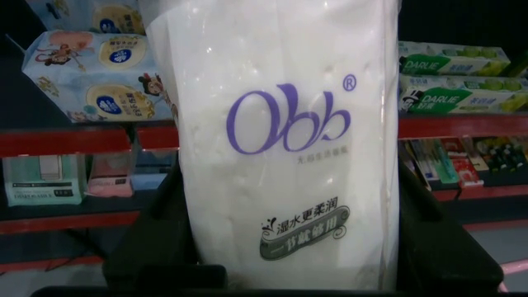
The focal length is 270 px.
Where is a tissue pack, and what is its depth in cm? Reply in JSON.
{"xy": [439, 95], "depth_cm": 39.8}
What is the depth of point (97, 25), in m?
0.404
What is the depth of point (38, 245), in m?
1.020
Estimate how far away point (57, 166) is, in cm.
69.7
